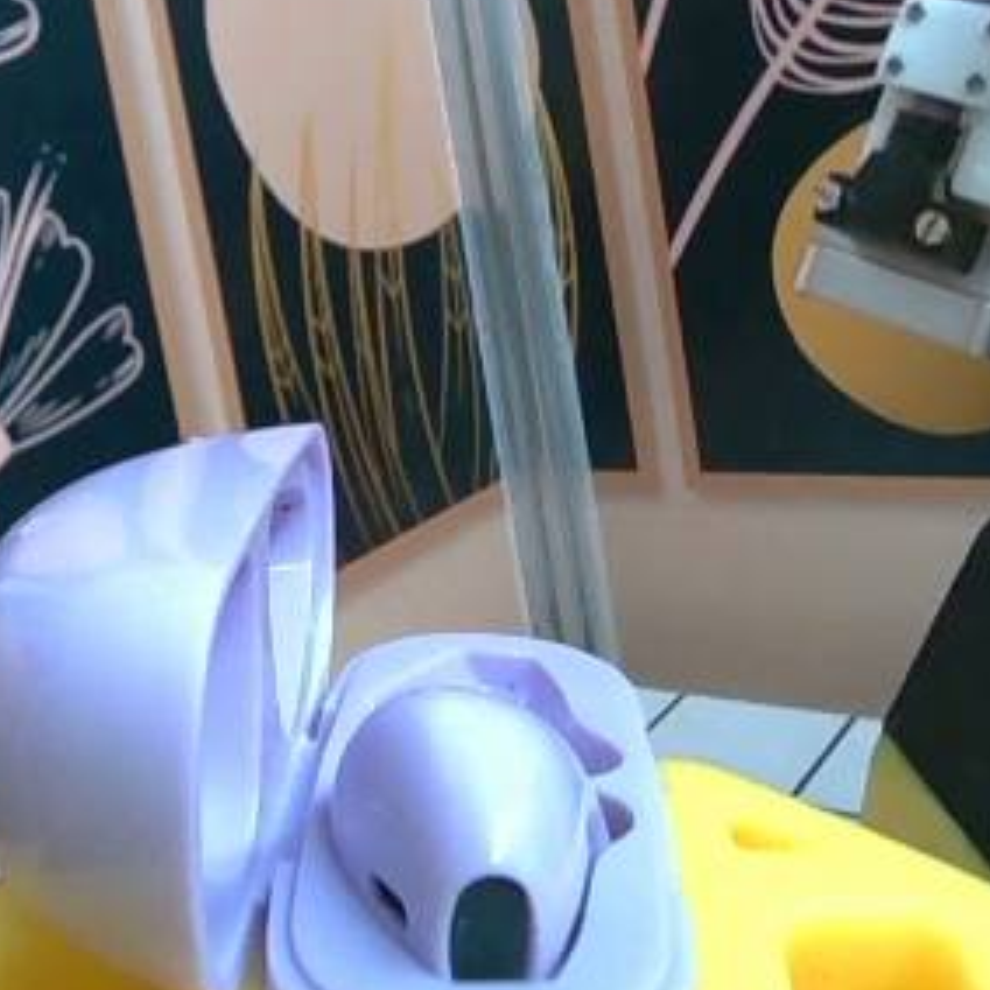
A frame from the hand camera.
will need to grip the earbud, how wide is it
about 0.5 inches
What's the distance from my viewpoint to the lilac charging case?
about 2.4 inches
